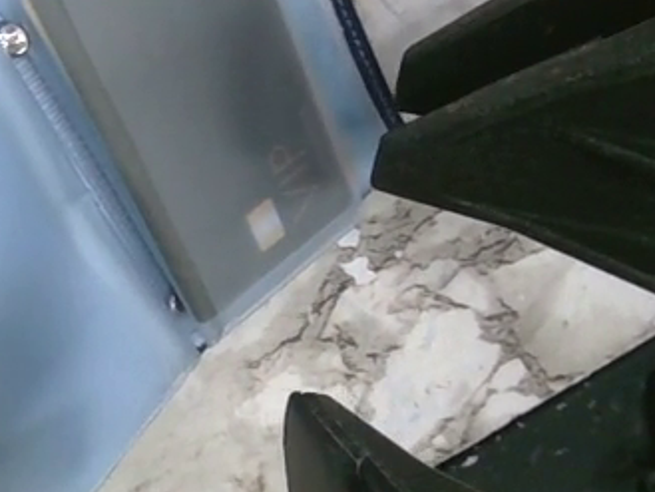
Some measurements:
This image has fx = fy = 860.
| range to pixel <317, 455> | 4.8 in |
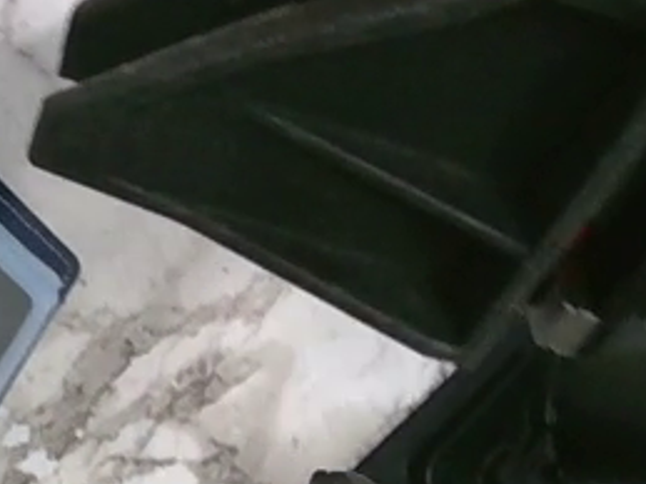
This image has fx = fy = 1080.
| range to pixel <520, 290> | 6.9 in |
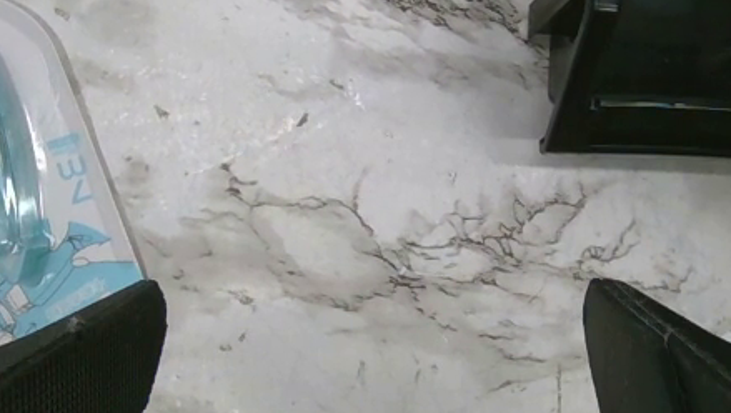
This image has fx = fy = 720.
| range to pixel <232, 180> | 11.4 in |
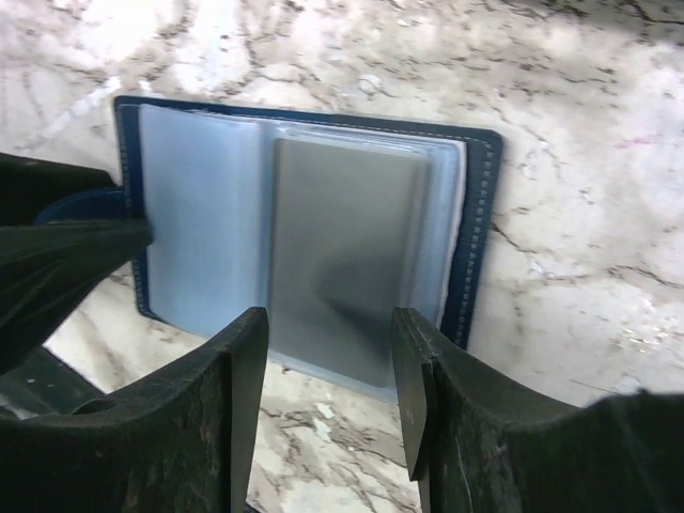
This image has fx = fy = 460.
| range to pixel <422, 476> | 3.9 in |
